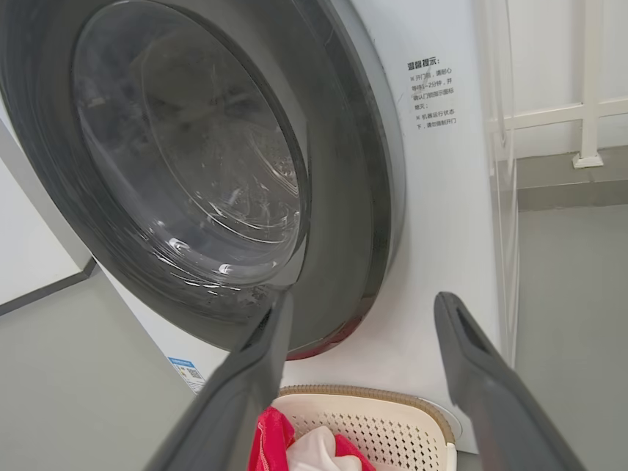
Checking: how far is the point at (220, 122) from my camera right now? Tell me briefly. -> 0.432 metres from the camera.
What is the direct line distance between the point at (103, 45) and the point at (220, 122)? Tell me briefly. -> Somewhere around 0.131 metres.
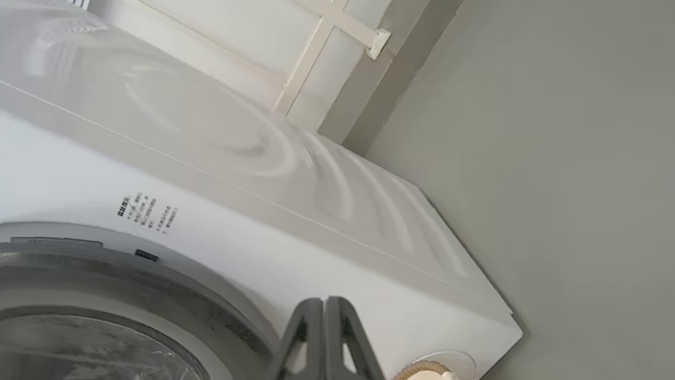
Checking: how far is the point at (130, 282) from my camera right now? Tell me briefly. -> 0.394 metres from the camera.
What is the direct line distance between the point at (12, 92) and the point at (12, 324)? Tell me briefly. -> Somewhere around 0.223 metres.
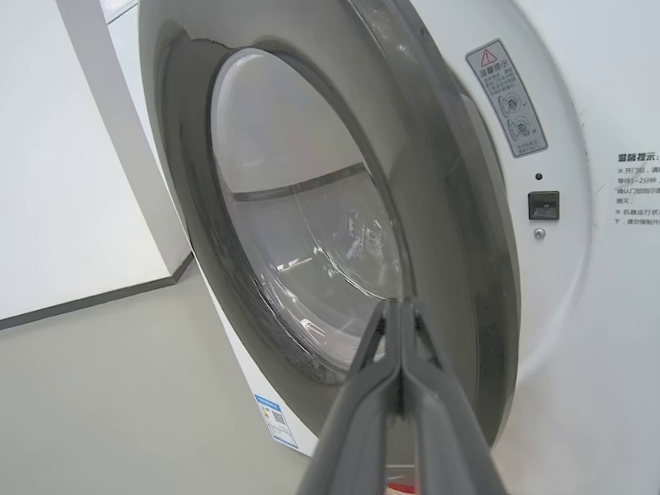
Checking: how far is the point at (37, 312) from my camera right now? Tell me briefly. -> 2.013 metres from the camera.
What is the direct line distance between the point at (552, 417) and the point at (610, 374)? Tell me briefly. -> Somewhere around 0.078 metres.
